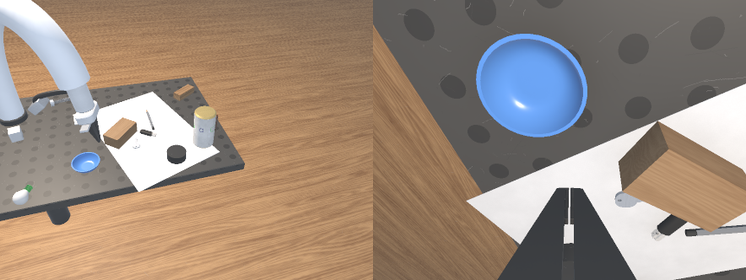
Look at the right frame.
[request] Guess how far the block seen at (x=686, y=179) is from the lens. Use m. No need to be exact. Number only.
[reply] 0.19
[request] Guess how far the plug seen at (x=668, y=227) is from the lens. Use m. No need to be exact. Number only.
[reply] 0.28
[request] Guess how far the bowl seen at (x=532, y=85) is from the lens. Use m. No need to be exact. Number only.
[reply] 0.20
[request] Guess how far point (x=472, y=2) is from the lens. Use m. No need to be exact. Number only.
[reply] 0.17
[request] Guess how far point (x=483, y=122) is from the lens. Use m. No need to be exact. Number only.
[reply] 0.23
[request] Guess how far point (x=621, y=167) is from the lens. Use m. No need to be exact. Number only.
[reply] 0.23
